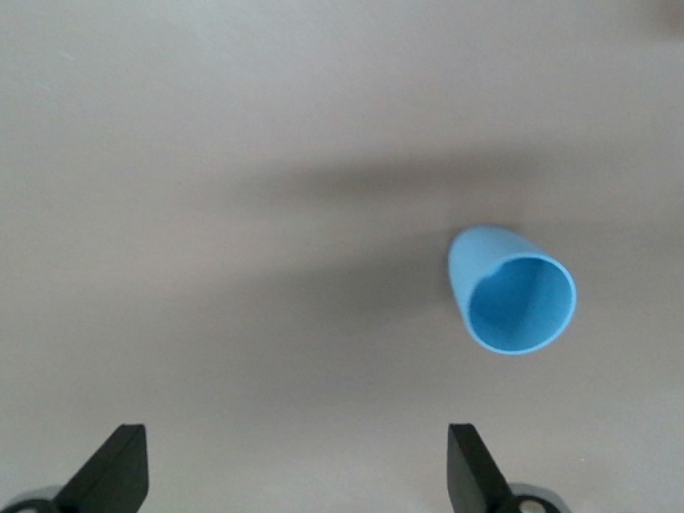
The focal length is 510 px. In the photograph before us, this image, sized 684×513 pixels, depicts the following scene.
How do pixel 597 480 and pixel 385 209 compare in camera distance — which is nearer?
pixel 385 209

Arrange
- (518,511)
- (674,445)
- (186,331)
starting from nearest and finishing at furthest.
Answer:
(518,511) → (186,331) → (674,445)

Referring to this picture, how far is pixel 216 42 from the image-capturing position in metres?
0.38

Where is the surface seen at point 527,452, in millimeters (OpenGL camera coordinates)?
(193, -204, -540)

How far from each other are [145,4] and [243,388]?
1.124 feet

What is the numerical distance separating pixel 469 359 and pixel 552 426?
125mm

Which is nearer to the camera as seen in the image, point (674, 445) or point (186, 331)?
point (186, 331)

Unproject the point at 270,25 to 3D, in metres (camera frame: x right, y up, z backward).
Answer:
(-0.054, 0.173, -0.376)

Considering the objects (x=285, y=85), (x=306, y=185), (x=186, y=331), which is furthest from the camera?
(x=186, y=331)

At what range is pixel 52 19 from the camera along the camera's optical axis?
367mm

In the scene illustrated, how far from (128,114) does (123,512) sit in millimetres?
336

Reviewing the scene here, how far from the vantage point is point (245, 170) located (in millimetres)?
416

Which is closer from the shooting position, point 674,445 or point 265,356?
point 265,356

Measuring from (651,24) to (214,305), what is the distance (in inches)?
16.63

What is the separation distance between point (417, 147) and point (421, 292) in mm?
131

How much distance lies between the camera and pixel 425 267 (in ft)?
1.49

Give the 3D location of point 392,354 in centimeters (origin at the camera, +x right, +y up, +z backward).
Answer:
(4.7, -9.2, -48.8)

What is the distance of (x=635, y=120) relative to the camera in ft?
1.36

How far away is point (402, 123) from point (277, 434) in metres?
0.33

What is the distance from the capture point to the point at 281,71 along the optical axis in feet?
1.27

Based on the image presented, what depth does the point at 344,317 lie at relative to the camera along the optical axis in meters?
0.47

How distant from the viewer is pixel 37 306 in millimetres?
455

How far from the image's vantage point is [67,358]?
1.562ft
